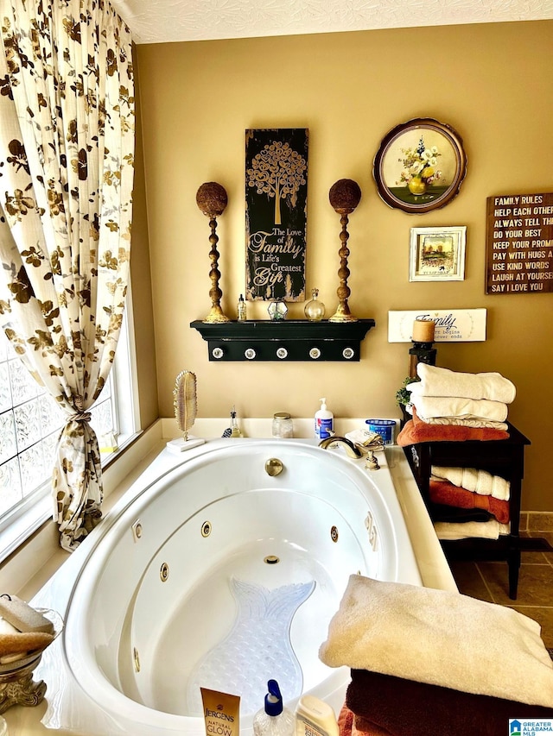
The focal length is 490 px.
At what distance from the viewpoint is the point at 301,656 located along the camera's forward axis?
1.68 metres

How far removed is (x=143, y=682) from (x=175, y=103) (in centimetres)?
248

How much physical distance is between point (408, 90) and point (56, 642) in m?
2.58

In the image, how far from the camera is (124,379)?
2395 mm

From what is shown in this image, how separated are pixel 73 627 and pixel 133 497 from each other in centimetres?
68

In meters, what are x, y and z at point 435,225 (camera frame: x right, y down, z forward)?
(0.79, -0.70, 2.43)

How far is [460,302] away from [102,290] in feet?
5.58

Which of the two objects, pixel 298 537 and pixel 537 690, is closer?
pixel 537 690

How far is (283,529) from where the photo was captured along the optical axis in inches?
94.7

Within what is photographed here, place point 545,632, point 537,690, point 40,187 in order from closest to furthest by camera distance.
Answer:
point 537,690
point 40,187
point 545,632

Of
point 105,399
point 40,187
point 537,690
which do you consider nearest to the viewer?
point 537,690

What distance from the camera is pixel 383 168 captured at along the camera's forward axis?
7.89 ft

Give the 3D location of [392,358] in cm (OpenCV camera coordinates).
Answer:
(61, -5, 258)

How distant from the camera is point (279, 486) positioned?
7.89 feet

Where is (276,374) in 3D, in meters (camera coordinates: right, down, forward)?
(0.00, 0.04, 2.65)

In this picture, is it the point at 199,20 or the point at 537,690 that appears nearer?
the point at 537,690

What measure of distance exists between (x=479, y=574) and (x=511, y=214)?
1.71 meters

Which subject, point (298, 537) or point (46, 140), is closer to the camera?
point (46, 140)

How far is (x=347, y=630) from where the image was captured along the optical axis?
938 mm

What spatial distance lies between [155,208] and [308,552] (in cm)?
189

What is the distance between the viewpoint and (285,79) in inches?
94.2

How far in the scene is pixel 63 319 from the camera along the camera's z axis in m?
1.60

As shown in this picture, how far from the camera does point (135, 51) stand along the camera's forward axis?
7.95ft
